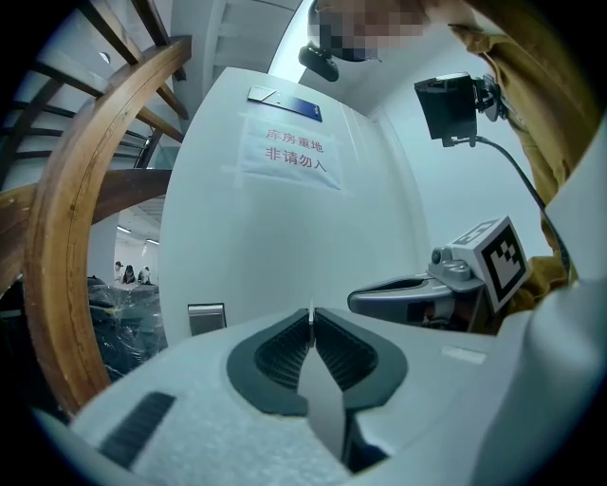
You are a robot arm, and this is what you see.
Operator: What's the distance between the lock plate near (207, 319) and the point at (336, 176)? Tell me briefly.
Robot: Around 53.5 cm, point to point.
Operator: In this picture, how far from the camera is the point at (400, 218)? Tell me briefly.
Robot: I'd say 61.2 cm.
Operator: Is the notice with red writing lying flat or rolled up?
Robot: The notice is lying flat.
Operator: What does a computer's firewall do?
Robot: Filters network traffic
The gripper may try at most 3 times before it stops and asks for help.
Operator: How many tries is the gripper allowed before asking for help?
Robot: 3 tries
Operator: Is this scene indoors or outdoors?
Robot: Indoors
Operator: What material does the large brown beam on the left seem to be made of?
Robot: Wood
Operator: By how much does the camera's distance to the point at (188, 255) exceed its distance to the point at (385, 327)? Tell me briefly.
Robot: 16.0 cm behind.
